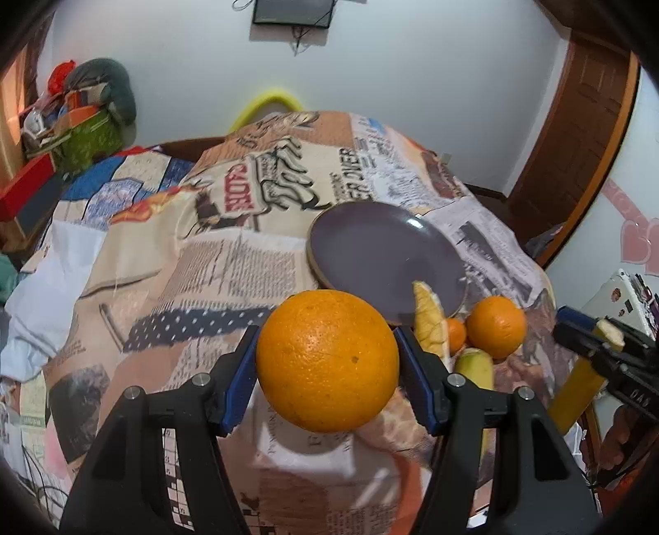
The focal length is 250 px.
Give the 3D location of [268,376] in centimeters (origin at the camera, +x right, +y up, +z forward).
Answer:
(-2.3, -4.2, 8.6)

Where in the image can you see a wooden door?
(577, 144)

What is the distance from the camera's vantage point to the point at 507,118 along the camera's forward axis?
1.400 meters

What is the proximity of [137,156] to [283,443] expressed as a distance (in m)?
0.993

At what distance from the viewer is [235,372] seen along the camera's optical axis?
3.13 inches

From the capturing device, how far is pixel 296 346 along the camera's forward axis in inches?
3.31

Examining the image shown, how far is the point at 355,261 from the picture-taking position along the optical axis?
0.915 feet

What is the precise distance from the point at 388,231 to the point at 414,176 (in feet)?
0.787

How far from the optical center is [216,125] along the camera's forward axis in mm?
1213

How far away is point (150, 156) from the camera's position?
676 millimetres

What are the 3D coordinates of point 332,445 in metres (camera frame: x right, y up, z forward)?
(0.001, -0.124, 0.143)

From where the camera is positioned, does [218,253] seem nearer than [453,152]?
Yes

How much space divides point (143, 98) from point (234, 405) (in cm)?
169.9

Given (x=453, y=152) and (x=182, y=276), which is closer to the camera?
(x=182, y=276)

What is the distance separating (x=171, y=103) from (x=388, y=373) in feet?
5.380

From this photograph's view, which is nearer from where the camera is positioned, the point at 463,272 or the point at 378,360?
the point at 378,360

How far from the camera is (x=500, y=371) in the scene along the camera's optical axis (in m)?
0.197

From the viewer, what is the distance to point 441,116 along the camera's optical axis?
140.3 cm
